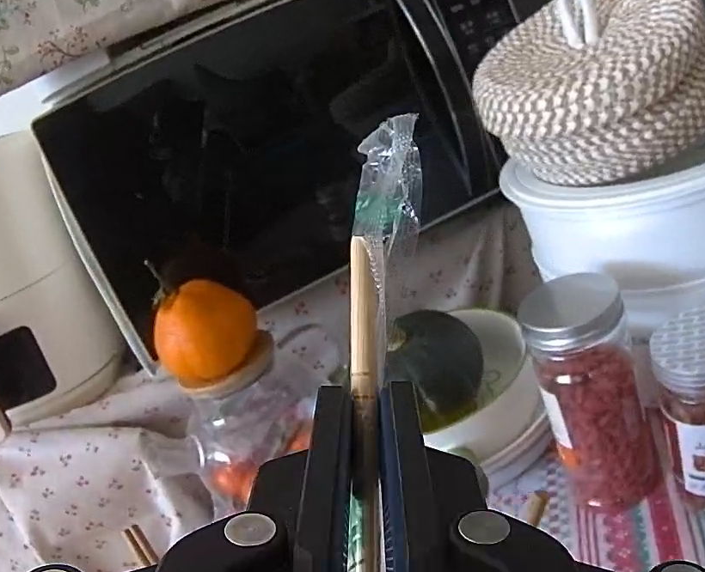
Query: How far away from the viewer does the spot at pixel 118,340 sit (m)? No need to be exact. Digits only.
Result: 0.68
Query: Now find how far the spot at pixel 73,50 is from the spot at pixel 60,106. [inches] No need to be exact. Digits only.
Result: 2
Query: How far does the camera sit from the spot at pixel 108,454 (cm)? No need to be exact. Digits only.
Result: 57
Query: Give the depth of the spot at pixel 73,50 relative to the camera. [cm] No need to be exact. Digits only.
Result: 44
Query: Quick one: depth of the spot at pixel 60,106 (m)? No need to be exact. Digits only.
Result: 0.48
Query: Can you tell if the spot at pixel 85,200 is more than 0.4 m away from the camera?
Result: yes
